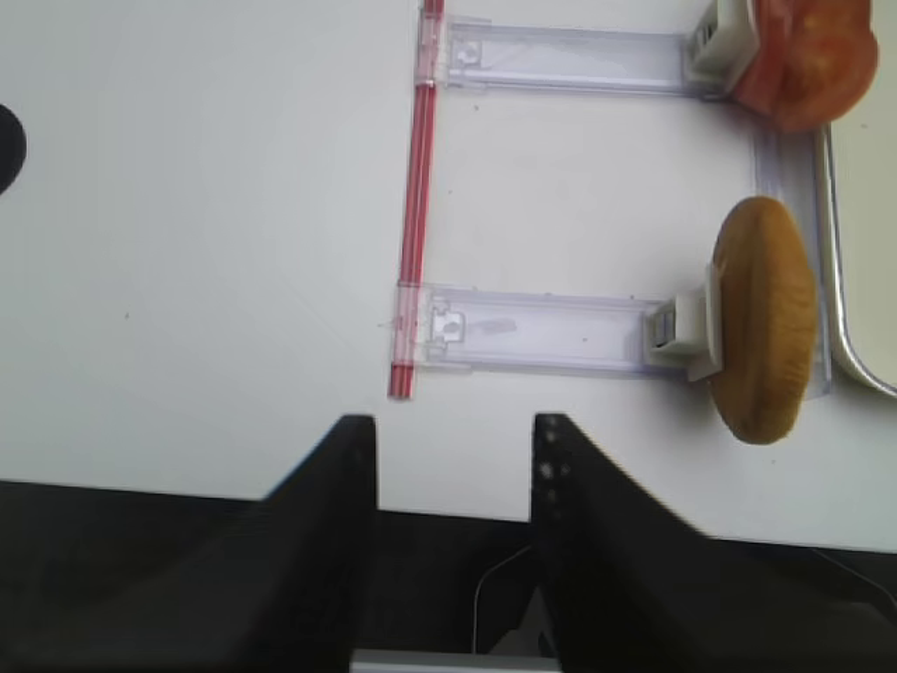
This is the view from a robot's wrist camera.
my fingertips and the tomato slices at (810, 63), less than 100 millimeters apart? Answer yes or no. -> no
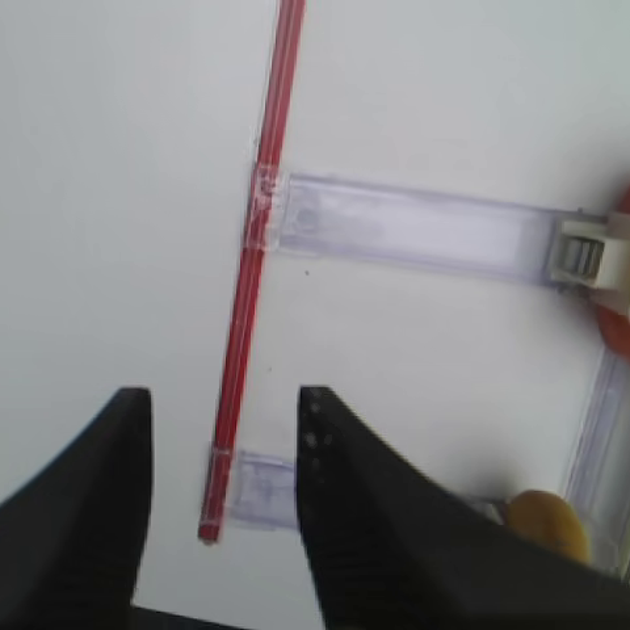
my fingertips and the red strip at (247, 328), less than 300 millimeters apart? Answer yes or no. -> yes
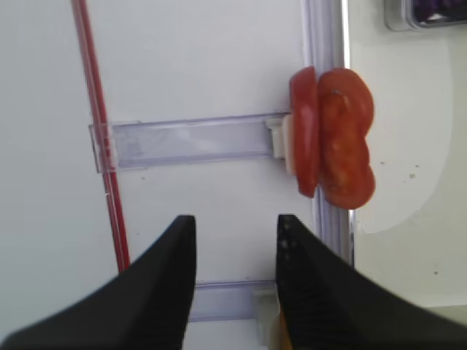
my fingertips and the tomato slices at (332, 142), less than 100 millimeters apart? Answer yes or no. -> no
